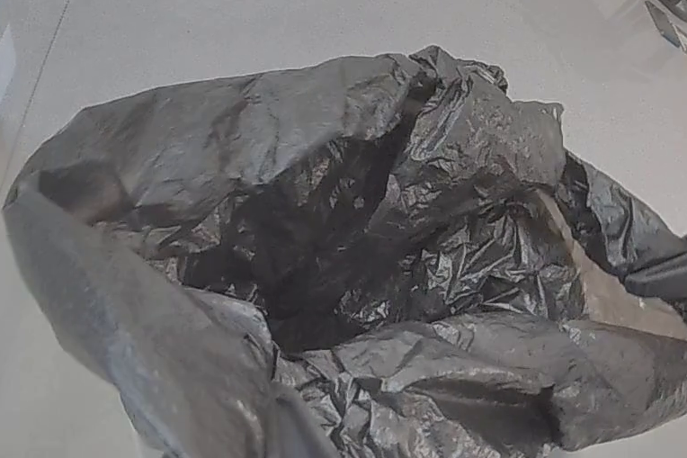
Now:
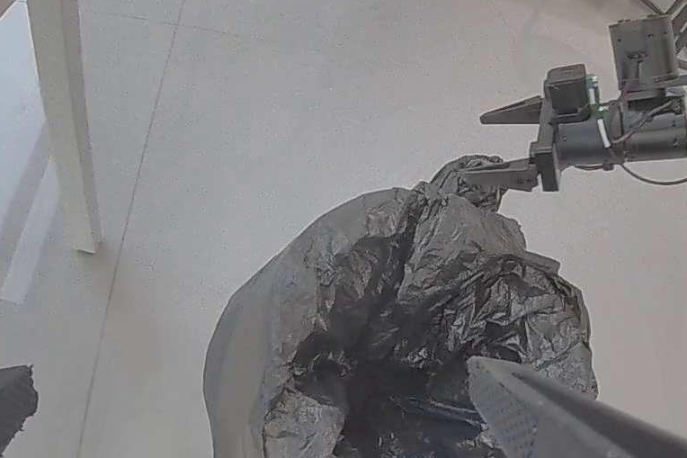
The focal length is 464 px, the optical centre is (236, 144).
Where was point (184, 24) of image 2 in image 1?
out of view
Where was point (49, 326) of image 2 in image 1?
out of view
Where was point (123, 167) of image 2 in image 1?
[36, 30]
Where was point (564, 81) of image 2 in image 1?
moved
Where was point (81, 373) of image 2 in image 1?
out of view
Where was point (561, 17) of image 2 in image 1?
out of view
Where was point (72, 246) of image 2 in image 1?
out of view
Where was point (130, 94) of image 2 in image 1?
out of view
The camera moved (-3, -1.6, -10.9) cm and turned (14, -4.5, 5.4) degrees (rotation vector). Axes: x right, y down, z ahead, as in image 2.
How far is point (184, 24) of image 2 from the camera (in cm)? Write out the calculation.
Same point in image 1: out of view, so can't triangulate
Depth ≈ 80.8 cm
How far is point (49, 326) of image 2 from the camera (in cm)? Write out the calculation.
Same point in image 1: out of view, so can't triangulate
Depth ≈ 44.1 cm
